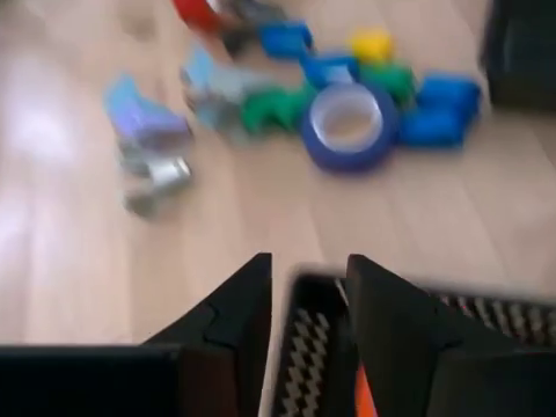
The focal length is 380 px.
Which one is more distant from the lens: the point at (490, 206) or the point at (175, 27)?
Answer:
The point at (175, 27).
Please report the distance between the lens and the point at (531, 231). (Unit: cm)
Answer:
20.3 cm.
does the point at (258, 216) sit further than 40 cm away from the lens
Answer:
No.
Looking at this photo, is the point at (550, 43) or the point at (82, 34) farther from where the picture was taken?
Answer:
The point at (82, 34).
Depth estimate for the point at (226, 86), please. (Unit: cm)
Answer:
25.2 cm.
